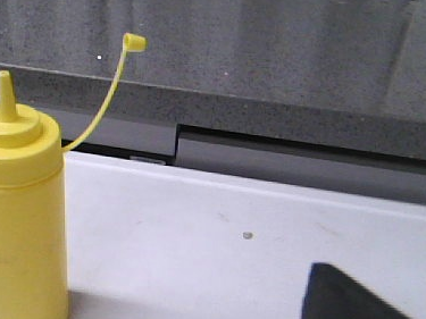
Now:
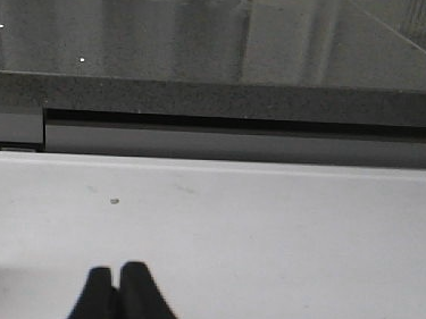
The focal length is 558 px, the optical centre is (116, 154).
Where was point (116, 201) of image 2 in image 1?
[250, 236]
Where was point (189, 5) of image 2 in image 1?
[347, 3]
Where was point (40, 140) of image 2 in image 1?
[171, 152]
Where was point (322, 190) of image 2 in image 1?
out of view
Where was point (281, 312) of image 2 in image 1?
out of view
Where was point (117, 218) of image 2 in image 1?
[250, 258]
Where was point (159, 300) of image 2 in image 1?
on the gripper
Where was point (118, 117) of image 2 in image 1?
[258, 137]
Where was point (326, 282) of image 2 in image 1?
out of view
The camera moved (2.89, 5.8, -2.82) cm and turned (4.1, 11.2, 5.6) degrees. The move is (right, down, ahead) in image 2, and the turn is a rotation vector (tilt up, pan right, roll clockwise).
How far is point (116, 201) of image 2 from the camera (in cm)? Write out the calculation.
Match in image 1: (250, 236)
Lens distortion: small
Corrected for the turn = (250, 236) rotated by (-4.1, -11.2, -5.6) degrees = (149, 266)
Shift in y = 266 − 201 = 65 px
Pixels from centre = 266 − 154 = 112 px
Depth = (focal length × move down − pixels from centre × move ahead) ÷ shift = (558 × 5.8 − 112 × (-2.82)) ÷ 65 = (3236.4 − (-315.84)) ÷ 65 = 3552.24 ÷ 65 = 54.6 cm
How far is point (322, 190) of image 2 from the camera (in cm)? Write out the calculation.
Match in image 1: out of view, so can't triangulate
Depth ≈ 57.8 cm
